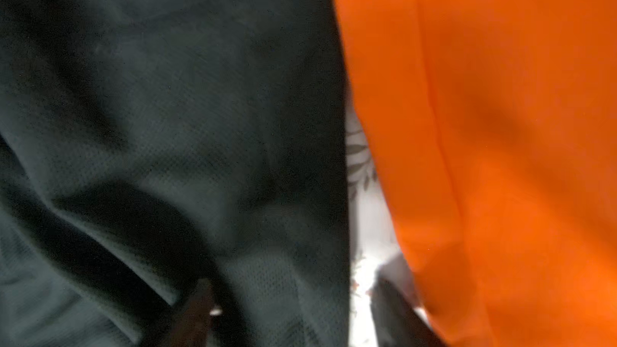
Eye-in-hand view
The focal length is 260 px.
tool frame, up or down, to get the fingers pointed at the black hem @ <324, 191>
up
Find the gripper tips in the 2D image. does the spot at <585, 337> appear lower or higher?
lower
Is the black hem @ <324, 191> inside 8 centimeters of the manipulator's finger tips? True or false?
true
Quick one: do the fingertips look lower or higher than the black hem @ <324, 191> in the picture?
lower
